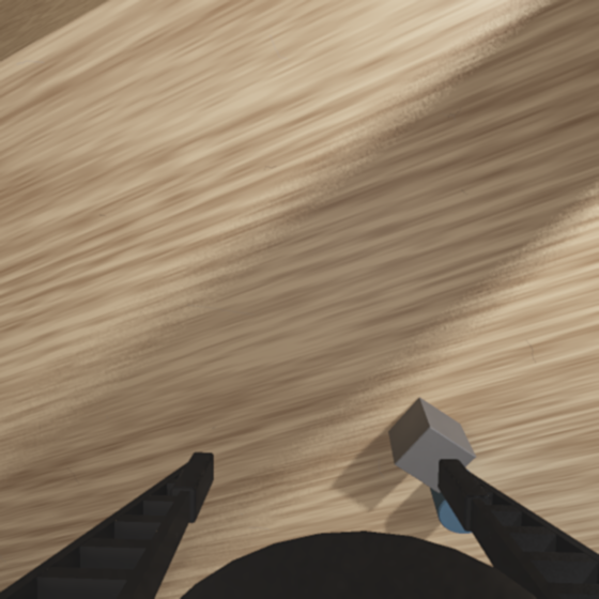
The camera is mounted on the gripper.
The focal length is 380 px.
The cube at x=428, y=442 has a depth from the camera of 24.3 centimeters.
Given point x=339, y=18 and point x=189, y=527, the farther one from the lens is point x=189, y=527.
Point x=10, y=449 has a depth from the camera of 33.1 centimeters.
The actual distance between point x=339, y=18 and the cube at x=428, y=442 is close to 25.8 centimeters.
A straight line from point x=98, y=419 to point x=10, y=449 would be 9.5 centimeters long.
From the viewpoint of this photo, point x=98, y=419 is 31.1 centimeters away.
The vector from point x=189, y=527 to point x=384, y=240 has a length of 29.6 centimeters.
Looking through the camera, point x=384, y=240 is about 24.6 centimeters away.
